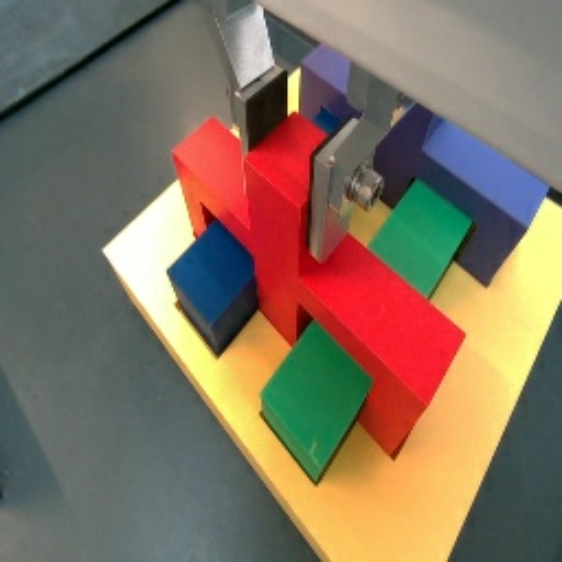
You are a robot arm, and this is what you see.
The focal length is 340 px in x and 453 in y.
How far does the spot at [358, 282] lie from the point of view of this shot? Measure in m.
0.153 m
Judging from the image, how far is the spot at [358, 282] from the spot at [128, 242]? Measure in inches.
6.1 in
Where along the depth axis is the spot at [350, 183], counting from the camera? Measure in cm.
11.7 cm
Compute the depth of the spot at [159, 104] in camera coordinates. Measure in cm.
36.1 cm
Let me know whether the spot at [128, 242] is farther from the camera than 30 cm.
nope
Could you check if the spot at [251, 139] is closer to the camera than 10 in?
yep
